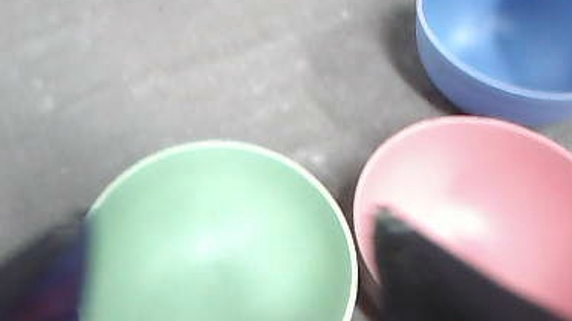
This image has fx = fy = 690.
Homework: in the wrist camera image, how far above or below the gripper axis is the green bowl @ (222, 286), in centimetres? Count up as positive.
-19.8

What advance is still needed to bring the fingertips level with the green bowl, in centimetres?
25.1

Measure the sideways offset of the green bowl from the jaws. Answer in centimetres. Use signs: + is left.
+0.6

